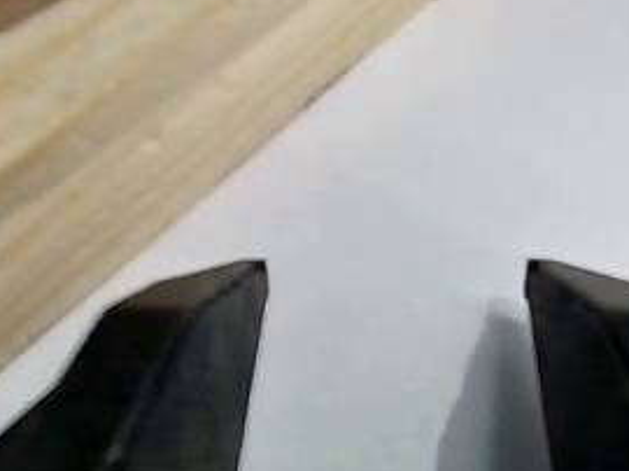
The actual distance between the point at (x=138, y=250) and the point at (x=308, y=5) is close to 2 inches.
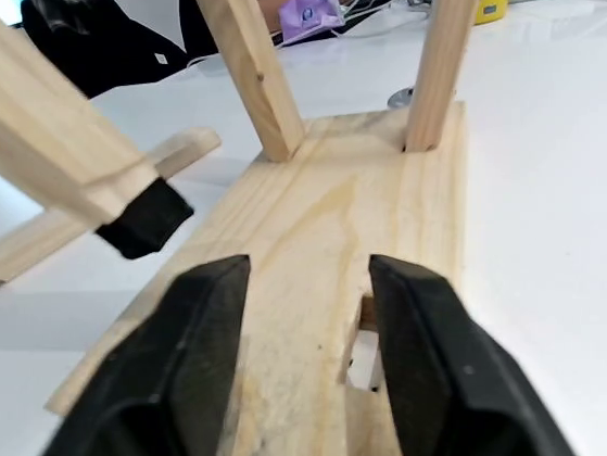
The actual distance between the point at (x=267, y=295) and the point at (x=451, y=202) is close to 4 inches.
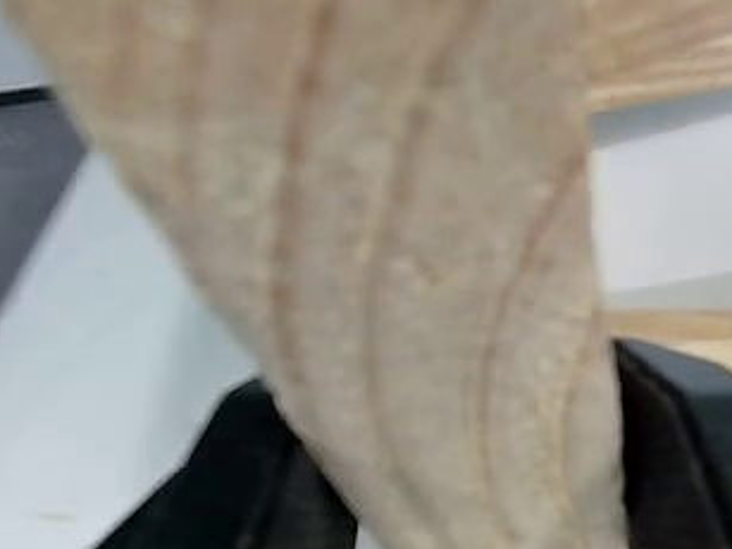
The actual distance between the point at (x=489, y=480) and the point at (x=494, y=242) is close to 1 inch.
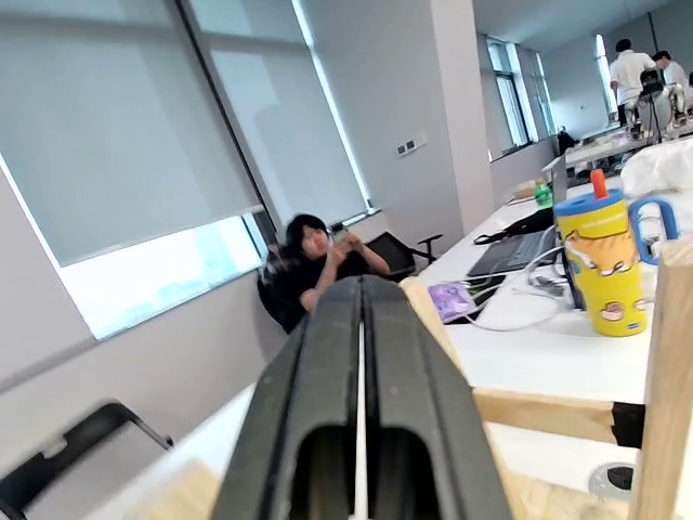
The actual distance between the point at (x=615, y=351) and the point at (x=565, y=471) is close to 9 inches.
